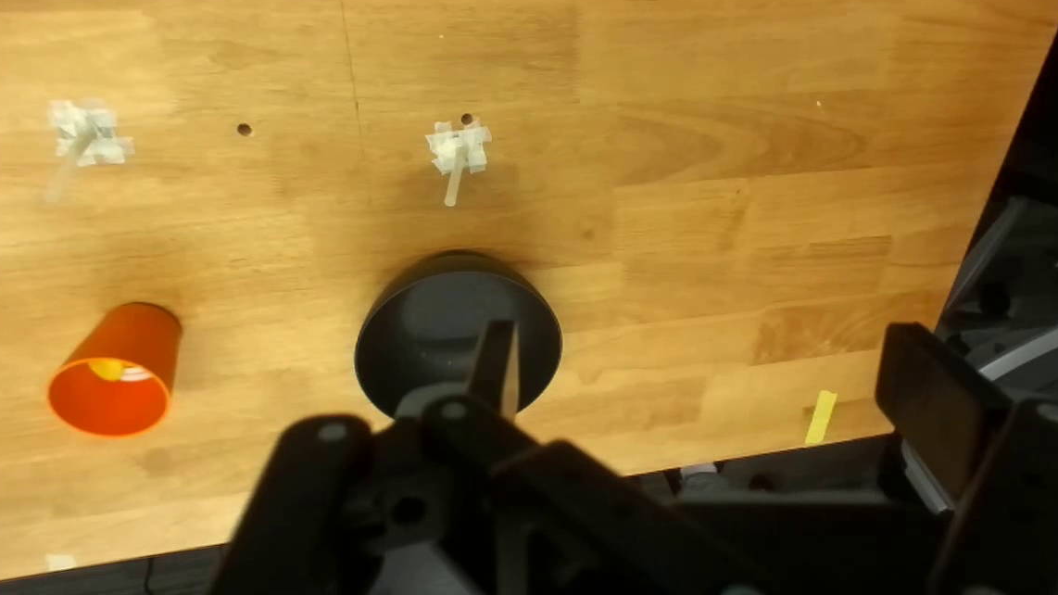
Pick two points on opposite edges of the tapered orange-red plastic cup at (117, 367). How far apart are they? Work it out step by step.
True size ≈ 7.5 cm
Edges: (85, 339), (166, 410)
Apparent size = √((166 − 85)² + (410 − 339)²) = 108 px
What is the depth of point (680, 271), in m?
0.65
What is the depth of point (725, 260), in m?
0.65
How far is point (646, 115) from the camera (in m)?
0.55
